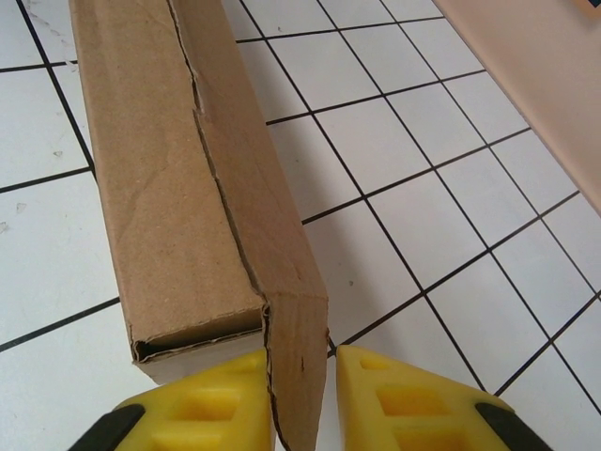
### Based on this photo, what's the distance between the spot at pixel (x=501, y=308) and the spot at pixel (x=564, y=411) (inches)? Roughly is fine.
About 4 in

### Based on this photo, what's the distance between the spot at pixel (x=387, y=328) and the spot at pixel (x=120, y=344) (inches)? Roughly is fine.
About 8 in

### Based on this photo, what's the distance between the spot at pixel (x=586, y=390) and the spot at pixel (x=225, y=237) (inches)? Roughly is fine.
About 15 in

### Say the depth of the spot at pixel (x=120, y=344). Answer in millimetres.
About 230 mm

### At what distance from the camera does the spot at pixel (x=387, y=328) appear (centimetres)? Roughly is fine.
About 30 cm

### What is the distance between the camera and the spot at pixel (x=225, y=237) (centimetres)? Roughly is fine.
About 11 cm

